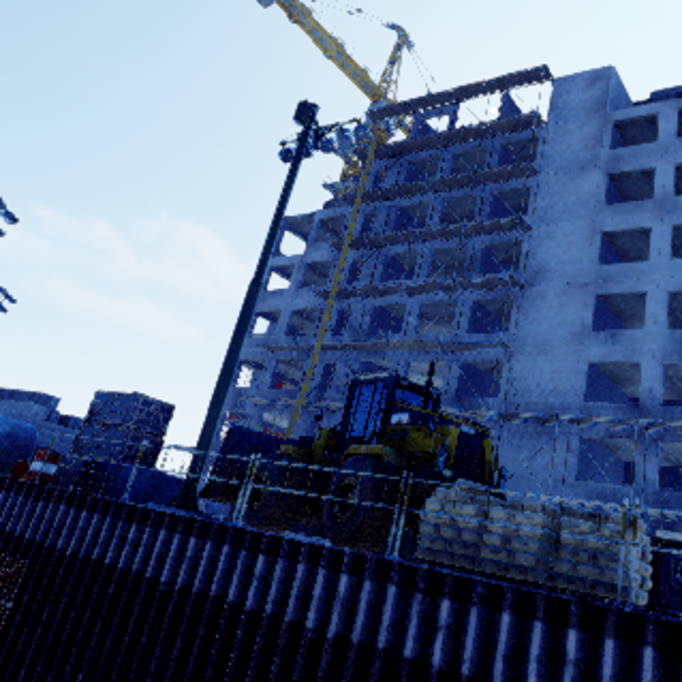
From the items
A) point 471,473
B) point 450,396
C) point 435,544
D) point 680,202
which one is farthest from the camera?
point 450,396

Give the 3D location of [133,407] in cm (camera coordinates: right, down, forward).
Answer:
(-538, 161, 1945)

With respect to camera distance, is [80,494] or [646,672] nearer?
[646,672]

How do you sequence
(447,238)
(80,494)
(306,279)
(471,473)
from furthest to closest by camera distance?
(306,279) > (447,238) > (80,494) > (471,473)

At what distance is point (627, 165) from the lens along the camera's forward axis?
38346 mm

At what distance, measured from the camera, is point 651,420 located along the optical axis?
31.0 m

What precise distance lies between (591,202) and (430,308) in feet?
43.5

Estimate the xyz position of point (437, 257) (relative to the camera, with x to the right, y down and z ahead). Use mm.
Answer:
(7061, -6149, 48264)

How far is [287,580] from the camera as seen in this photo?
12.9m

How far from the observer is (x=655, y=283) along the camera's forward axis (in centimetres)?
3480

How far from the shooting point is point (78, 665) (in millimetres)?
15578

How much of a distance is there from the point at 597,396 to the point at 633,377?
2497mm

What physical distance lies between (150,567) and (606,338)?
27.7 metres

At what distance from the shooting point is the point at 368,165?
49.9 metres

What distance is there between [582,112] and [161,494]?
3572 cm

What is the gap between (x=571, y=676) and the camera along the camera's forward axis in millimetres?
9133

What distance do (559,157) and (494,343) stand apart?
1366cm

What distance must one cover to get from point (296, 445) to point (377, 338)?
26676mm

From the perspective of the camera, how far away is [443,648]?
411 inches

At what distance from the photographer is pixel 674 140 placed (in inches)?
1452

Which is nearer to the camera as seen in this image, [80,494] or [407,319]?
[80,494]

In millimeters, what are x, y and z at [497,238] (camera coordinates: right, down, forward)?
(10180, -6734, 42768)

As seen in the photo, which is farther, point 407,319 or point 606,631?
point 407,319
